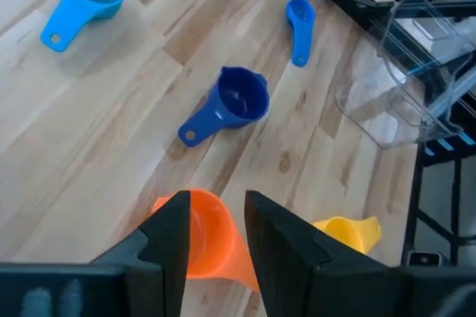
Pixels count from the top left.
In the approach direction, what's the distance between the fingertips and the dark blue cup @ (215, 115)? Reply in plain English.
About 25.5 centimeters, forward only.
Please check if the fingers are aligned to the dark blue cup @ (215, 115) within 1 centimeter. Reply YES or NO.
NO.
